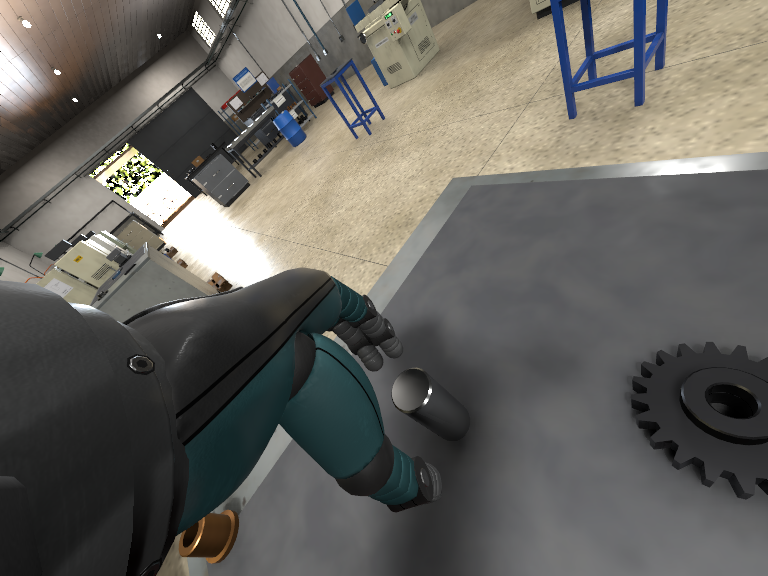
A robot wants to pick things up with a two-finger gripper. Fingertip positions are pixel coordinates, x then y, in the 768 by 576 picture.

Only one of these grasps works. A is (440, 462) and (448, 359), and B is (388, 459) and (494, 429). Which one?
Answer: A

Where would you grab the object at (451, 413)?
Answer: [[410, 437], [451, 374]]

